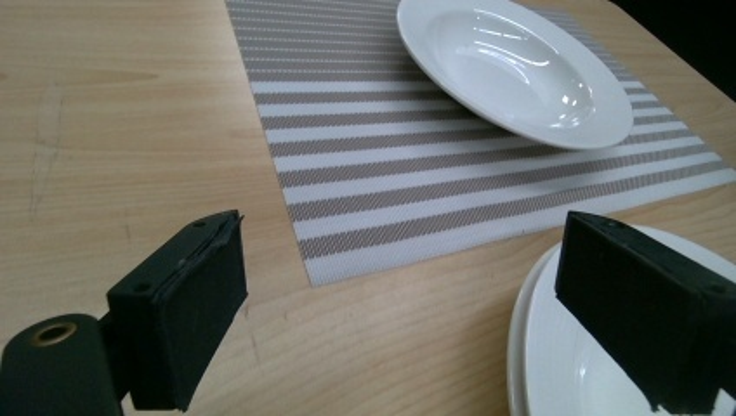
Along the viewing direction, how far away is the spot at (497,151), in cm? About 28.5 cm.
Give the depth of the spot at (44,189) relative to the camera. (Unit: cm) Maybe 17.1 cm.
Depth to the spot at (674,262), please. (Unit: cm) Estimated at 7.1 cm.
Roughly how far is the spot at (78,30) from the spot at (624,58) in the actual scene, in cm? About 57.0 cm, straight-line.
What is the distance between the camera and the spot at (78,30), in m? 0.233 m from the camera.
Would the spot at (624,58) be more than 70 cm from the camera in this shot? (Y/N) N
